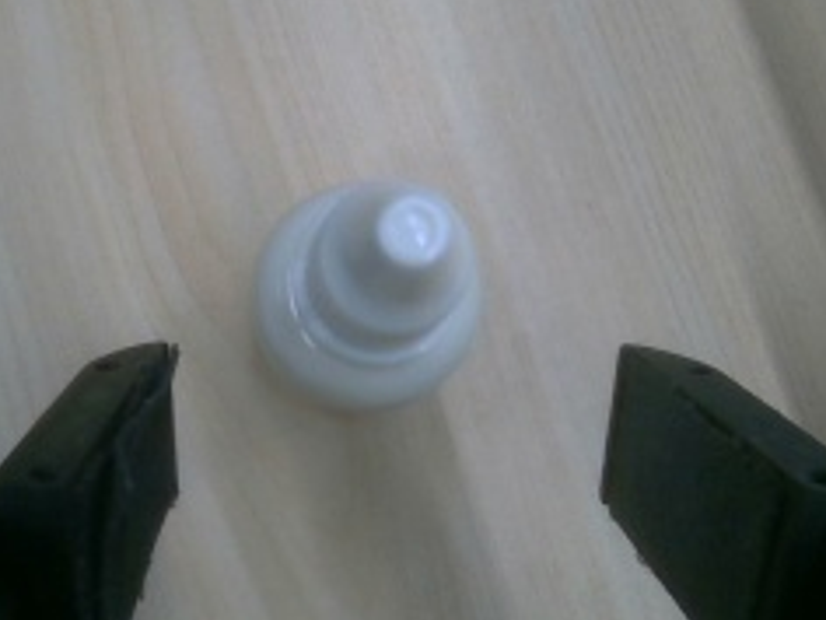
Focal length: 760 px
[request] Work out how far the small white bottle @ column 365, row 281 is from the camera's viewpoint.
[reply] The depth is 143 mm.
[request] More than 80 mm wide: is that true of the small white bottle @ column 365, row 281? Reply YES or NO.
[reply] NO
